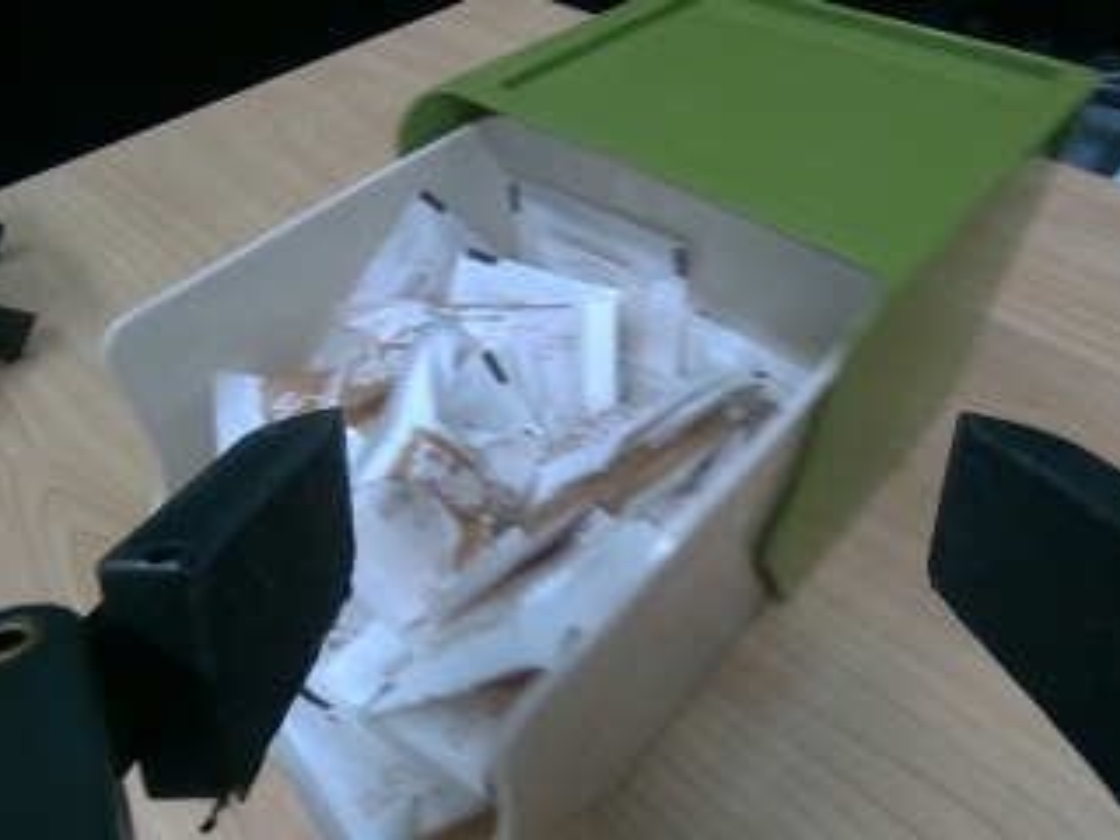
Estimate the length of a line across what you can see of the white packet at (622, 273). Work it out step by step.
Physical size: about 6.6 cm
Endpoints: (531, 183), (680, 331)
Size in the image = sqrt((680 - 531)^2 + (331 - 183)^2) = 210 px
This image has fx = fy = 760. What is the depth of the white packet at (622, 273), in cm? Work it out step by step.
Distance = focal length * physical size / size in the image = 760 * 6.6 / 210 = 23.9 cm
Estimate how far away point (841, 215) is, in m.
0.17
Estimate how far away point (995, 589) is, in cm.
8.4
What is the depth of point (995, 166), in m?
0.18
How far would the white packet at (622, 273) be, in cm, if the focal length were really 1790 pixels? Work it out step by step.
Distance = focal length * physical size / size in the image = 1790 * 6.6 / 210 = 56.3 cm
